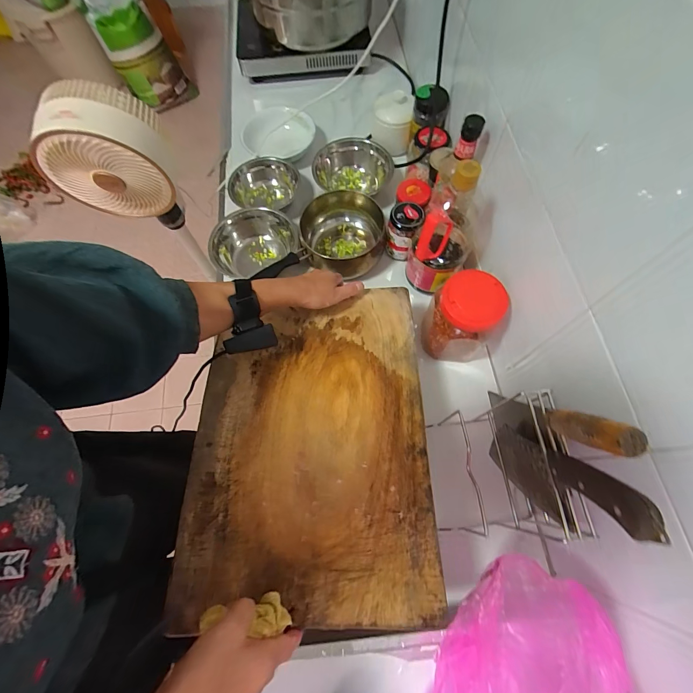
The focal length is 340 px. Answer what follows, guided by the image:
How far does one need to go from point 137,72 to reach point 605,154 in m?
1.995

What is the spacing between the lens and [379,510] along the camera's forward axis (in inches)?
16.56

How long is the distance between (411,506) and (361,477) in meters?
0.070

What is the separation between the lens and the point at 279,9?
73.9 cm

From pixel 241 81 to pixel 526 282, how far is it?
0.885 meters

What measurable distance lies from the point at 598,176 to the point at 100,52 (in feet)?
7.088

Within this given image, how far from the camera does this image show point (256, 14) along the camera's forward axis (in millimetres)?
803

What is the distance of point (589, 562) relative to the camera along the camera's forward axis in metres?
0.421

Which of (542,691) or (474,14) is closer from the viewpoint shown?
(542,691)

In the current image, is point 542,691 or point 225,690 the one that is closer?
point 225,690

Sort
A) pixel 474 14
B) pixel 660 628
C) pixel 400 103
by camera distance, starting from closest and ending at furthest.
1. pixel 660 628
2. pixel 474 14
3. pixel 400 103

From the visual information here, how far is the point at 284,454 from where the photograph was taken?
18.33 inches

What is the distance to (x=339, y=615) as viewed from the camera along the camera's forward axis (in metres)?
0.369

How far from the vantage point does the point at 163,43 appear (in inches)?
64.05

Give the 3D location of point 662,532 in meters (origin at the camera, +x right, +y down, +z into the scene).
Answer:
(0.232, 0.137, 0.253)

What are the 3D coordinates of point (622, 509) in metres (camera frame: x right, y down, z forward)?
(0.218, 0.129, 0.271)

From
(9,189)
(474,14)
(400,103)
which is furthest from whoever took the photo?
(9,189)

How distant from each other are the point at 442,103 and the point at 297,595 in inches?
32.47

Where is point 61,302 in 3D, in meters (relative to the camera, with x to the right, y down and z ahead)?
(-0.242, -0.037, 0.291)

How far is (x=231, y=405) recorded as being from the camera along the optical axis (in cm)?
49.4

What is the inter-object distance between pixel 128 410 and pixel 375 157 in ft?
4.058

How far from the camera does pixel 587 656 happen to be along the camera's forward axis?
0.999ft

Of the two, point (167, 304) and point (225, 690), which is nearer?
point (225, 690)
